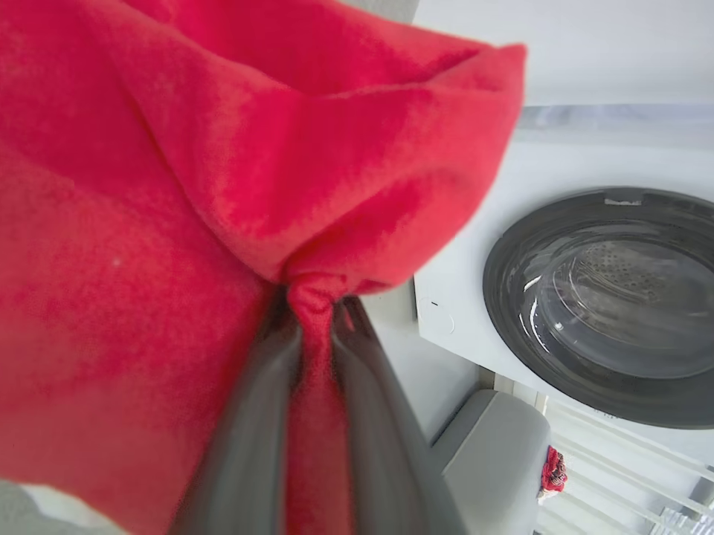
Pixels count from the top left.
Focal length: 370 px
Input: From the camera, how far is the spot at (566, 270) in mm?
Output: roughly 734mm
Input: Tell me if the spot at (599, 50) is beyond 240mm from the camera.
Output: yes
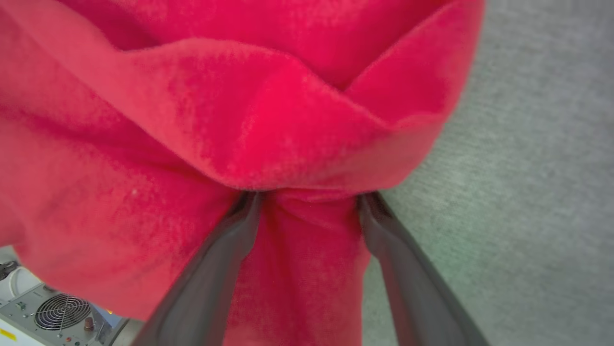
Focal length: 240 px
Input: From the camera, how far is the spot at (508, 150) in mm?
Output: roughly 68mm
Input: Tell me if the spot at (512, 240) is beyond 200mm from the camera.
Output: no
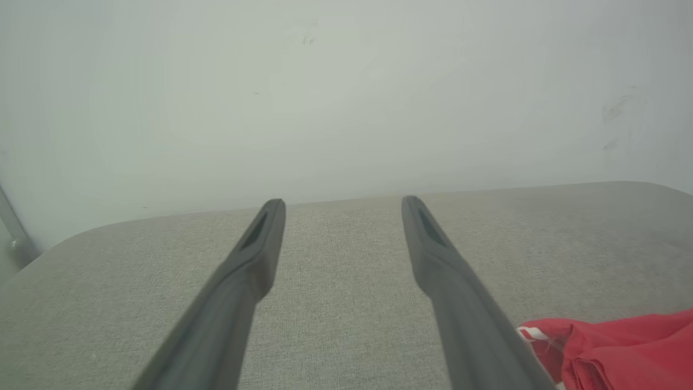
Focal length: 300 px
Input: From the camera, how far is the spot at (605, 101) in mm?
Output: roughly 655mm
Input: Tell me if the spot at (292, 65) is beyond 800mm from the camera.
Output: no
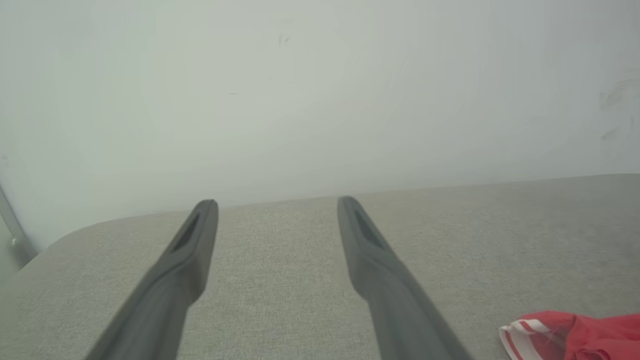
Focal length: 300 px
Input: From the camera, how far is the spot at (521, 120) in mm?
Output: roughly 698mm
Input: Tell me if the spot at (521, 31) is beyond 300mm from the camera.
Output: yes
